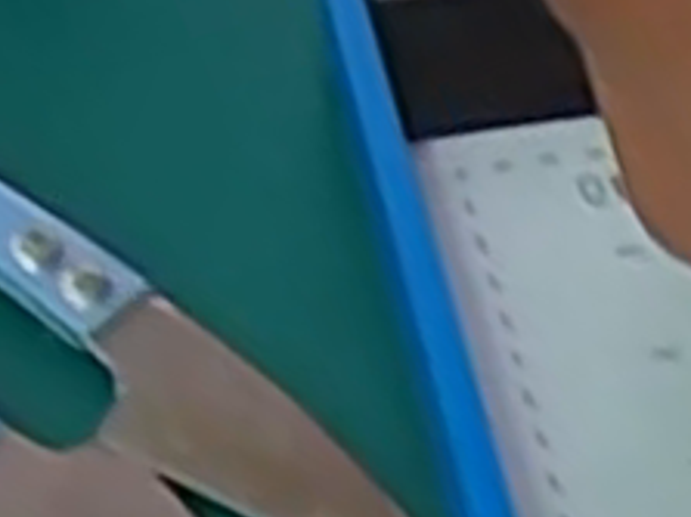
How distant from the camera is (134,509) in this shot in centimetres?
15.3

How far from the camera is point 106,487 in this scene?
6.07 inches

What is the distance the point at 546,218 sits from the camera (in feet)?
0.551

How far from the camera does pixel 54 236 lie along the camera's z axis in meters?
0.164

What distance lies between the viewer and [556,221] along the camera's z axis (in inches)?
6.61

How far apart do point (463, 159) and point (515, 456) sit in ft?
0.091

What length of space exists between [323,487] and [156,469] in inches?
0.48

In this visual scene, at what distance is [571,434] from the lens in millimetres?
154

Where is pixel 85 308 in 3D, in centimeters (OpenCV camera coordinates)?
(-1.9, 0.4, 16.1)

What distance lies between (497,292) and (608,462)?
17 mm

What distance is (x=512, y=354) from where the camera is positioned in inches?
6.28

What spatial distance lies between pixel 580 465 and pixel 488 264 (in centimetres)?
2.0

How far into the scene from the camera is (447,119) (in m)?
0.172

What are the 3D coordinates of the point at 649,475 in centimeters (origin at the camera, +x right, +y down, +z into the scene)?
(2.1, 1.5, 15.2)

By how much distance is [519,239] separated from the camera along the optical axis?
6.55 inches

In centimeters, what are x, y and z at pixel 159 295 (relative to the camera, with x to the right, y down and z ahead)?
(-1.4, 0.3, 16.3)
